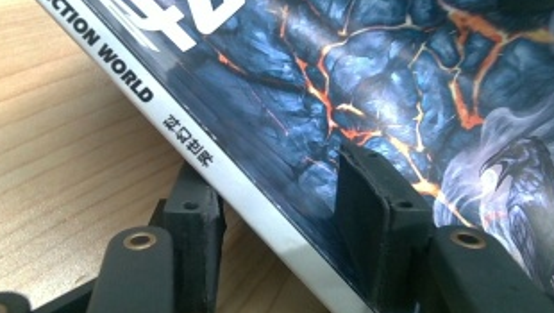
Give the depth of the spot at (65, 108) relative to the camera.
1: 68mm
2: 32mm
3: 143mm
Answer: 3
Compare the depth of the spot at (429, 93) and the spot at (158, 254); which is closer to the camera?
1: the spot at (158, 254)
2: the spot at (429, 93)
Answer: 1
Range to the spot at (34, 222)?
1: 62mm
2: 32mm
3: 225mm
4: 118mm
Answer: 4
